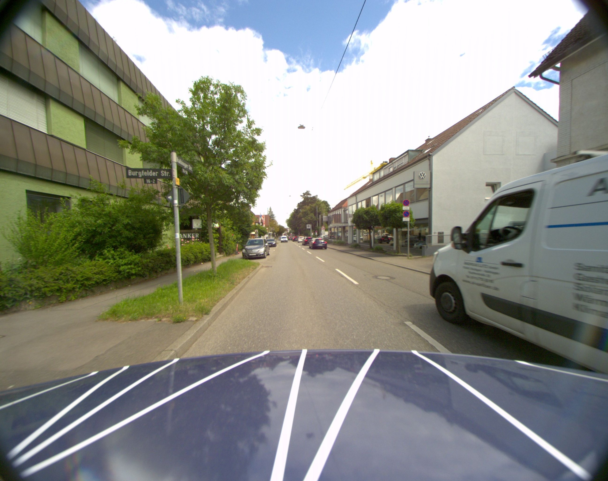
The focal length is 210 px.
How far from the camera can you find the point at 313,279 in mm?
8316

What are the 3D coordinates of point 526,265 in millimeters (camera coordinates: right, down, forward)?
(2473, 249, 2385)

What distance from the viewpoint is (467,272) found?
3253 mm

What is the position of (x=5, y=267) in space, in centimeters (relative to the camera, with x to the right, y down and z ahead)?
(-738, 61, 525)

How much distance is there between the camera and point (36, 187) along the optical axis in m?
6.79

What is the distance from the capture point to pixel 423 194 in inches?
755

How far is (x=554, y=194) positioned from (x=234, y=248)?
20.5 m

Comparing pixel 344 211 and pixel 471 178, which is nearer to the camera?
pixel 471 178

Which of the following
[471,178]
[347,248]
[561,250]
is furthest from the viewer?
[347,248]

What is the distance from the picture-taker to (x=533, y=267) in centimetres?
237

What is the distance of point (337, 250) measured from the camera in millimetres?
22149

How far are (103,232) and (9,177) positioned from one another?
3103mm

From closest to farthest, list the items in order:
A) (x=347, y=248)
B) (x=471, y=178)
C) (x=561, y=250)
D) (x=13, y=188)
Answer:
(x=561, y=250) < (x=13, y=188) < (x=471, y=178) < (x=347, y=248)

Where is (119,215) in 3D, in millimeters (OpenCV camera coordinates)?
(-6194, -915, 7115)

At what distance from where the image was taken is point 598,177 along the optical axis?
75.0 inches

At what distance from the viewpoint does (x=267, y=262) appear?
14285 millimetres

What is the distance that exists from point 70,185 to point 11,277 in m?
4.83

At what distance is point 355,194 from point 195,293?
1147 inches

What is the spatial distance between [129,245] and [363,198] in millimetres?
26317

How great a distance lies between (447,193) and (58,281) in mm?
19582

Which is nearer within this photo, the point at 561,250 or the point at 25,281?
the point at 561,250

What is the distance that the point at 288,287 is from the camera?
701 centimetres

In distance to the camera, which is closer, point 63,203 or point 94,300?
point 94,300
